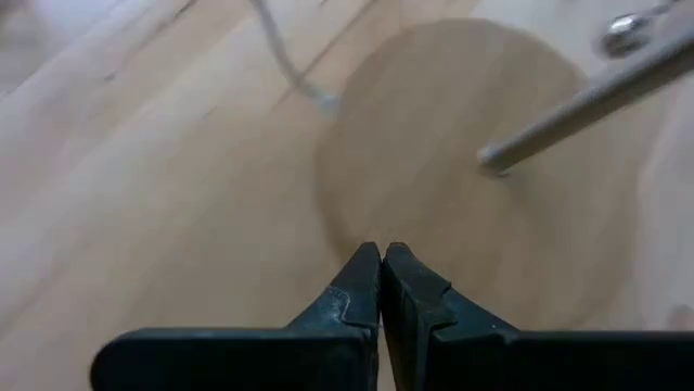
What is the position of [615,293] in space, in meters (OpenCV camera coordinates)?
(0.131, 0.047, 0.171)

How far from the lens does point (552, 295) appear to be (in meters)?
0.165

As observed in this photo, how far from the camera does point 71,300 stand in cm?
12.9

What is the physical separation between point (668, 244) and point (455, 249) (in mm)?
122

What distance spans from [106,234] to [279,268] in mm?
69

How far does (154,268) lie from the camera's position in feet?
0.450

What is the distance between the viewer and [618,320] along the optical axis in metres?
0.168

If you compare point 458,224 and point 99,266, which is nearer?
point 99,266

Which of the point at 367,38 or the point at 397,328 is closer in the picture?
the point at 397,328

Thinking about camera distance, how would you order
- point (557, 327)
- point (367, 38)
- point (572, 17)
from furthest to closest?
1. point (572, 17)
2. point (367, 38)
3. point (557, 327)

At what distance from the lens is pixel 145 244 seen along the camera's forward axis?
13.9 cm

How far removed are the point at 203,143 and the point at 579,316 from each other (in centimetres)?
19.0

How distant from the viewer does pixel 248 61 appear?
6.56 inches

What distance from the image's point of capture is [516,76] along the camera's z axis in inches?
7.64

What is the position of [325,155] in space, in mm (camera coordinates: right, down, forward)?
(-11, -20, 162)

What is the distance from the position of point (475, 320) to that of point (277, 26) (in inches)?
6.56

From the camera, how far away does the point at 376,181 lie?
0.163 meters

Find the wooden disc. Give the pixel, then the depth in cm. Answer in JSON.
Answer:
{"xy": [358, 206], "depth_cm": 15.9}
